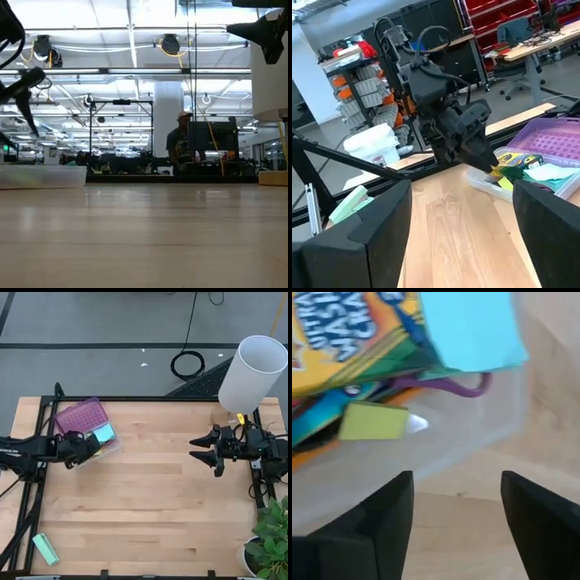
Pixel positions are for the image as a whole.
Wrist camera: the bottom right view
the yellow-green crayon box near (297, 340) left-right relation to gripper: left
